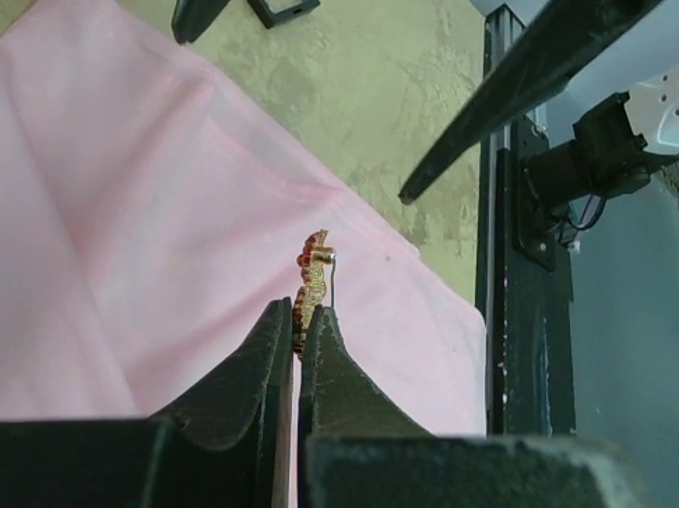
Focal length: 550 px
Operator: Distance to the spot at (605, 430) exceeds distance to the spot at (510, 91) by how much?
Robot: about 0.429 m
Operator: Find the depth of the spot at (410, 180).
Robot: about 0.170 m
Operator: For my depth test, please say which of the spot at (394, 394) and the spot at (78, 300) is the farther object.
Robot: the spot at (394, 394)
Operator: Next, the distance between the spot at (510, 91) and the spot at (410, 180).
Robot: about 0.040 m
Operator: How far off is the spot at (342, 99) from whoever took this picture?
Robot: about 0.449 m
